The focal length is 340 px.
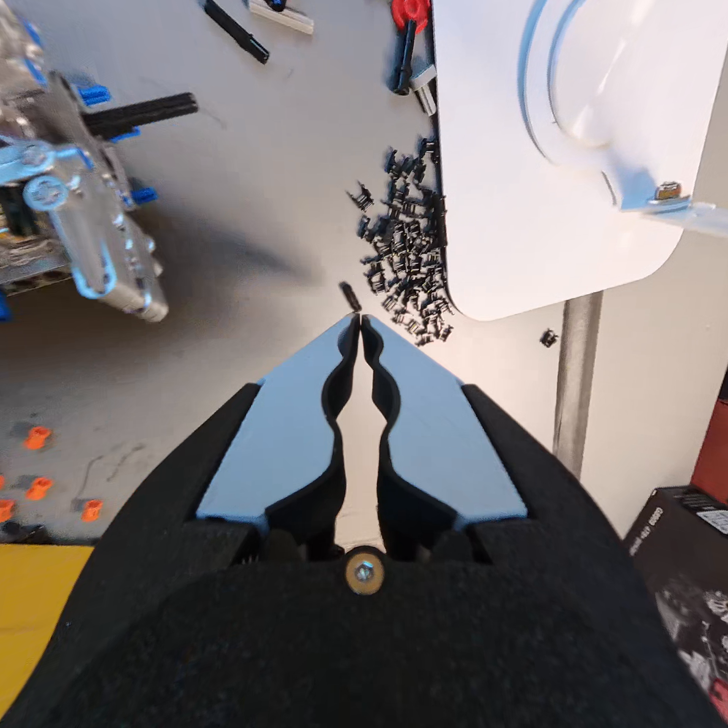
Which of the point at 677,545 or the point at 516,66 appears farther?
the point at 677,545

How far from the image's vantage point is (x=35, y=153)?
0.220ft

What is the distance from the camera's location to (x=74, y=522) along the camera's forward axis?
0.183m

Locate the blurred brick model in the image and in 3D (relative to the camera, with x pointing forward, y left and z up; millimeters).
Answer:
[60,196], at (67, 60, 34)

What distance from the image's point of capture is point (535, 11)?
14.3 centimetres

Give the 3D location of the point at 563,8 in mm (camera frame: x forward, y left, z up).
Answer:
(142, -86, 153)

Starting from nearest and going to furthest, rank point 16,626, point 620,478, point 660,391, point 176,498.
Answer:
1. point 176,498
2. point 16,626
3. point 660,391
4. point 620,478

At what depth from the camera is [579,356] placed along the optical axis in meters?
0.240

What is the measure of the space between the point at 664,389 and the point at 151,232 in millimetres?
375

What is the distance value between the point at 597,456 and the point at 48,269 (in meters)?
0.366

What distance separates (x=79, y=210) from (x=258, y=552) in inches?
3.07

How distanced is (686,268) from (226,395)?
12.36 inches

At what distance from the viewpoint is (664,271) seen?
0.756 ft

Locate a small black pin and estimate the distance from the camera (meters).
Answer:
[351, 297], 0.174 meters

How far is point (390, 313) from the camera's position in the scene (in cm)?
18.6

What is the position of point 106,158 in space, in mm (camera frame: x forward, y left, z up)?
(94, 72, 57)

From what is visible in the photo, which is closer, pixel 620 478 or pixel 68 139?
pixel 68 139

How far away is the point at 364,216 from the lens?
6.39 inches

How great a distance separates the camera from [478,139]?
159mm
